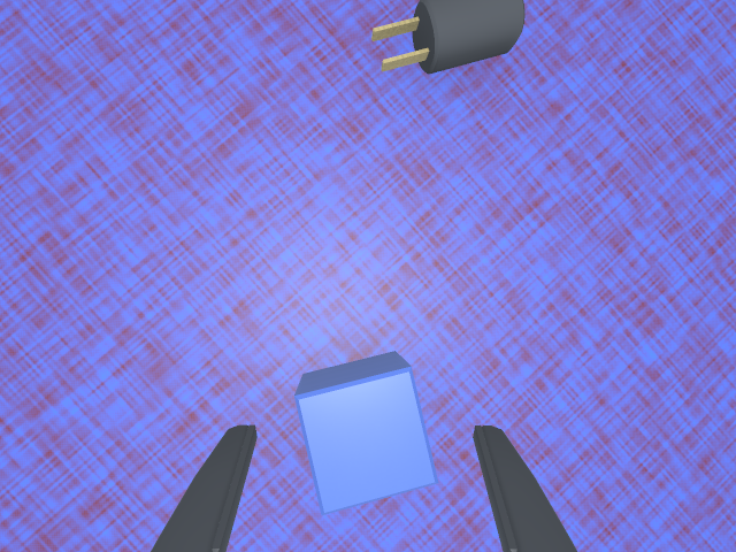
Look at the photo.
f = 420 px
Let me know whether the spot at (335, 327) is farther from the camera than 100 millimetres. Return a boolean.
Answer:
true
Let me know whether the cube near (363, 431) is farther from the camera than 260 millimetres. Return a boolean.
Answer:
false
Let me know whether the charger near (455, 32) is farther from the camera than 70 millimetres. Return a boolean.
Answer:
true
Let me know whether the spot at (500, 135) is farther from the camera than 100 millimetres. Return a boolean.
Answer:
true
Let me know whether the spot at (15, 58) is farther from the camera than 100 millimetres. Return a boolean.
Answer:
true
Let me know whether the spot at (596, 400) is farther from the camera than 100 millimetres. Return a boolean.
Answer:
true
